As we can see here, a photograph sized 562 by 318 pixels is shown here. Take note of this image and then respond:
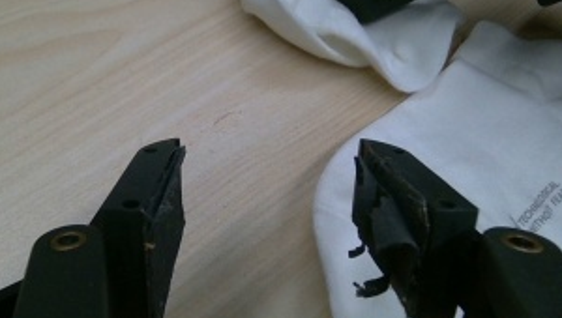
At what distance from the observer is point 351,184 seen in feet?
0.431

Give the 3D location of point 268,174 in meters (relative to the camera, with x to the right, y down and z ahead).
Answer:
(-0.005, 0.006, 0.145)

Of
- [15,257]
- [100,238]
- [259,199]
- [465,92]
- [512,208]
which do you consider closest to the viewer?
[100,238]

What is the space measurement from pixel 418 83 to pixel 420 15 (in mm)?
34

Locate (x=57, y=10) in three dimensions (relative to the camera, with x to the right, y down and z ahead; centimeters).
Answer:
(-9.6, -6.4, 16.3)

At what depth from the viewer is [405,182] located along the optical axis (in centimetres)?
8.4

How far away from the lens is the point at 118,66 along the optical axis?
155 mm

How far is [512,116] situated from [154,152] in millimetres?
161

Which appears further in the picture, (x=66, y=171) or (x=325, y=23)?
(x=325, y=23)

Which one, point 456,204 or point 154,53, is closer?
point 456,204

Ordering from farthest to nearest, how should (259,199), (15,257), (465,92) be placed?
(465,92) > (259,199) > (15,257)

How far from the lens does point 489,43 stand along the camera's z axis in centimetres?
19.9

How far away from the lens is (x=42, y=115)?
0.137 m

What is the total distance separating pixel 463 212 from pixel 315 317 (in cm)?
6.6

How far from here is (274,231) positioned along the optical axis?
135 millimetres

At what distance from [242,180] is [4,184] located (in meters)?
0.078

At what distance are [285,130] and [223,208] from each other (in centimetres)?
4.1

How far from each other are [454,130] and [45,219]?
156 millimetres

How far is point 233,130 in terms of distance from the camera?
152 mm

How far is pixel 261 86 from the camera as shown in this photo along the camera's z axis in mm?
165

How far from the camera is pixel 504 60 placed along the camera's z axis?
7.81 inches

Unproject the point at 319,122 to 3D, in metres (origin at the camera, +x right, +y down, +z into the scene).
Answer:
(0.015, -0.014, 0.162)
